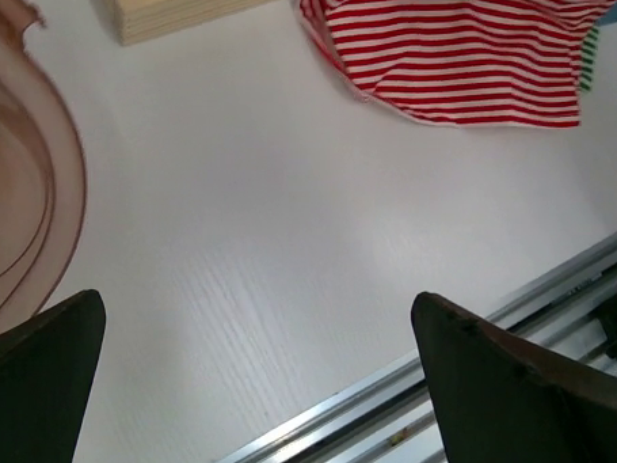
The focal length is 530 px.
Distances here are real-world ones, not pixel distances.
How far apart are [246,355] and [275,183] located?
0.424 ft

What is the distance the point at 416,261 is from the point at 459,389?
1.037ft

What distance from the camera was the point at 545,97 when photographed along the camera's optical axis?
0.468 metres

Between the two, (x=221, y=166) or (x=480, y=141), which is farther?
(x=480, y=141)

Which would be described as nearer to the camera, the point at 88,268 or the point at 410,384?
the point at 88,268

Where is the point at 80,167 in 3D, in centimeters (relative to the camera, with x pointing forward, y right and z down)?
(26.0, -11.6, -3.2)

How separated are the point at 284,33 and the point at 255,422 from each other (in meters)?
0.300

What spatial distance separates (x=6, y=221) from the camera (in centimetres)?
32.5

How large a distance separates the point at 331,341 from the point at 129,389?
14.9cm

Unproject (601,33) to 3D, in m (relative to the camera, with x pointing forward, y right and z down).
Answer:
(0.537, 0.285, -0.194)

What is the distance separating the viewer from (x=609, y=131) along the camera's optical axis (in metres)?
0.522

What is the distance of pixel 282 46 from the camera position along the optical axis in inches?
16.63

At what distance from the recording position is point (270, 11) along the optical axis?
1.389 ft

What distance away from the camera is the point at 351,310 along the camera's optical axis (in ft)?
1.341

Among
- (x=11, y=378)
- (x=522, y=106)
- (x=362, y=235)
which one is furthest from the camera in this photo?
(x=522, y=106)

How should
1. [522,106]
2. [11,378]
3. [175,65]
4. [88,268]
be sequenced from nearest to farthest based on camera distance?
[11,378] → [88,268] → [175,65] → [522,106]

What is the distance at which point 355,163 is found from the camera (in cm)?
42.9

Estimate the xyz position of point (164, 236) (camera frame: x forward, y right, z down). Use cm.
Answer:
(37.0, -10.2, 0.4)

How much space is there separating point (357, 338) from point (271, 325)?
6.8 centimetres

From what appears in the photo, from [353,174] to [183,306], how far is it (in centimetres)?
16.8

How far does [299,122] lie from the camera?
0.417m

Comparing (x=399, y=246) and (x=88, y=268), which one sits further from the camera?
(x=399, y=246)

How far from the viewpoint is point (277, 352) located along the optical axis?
385 millimetres
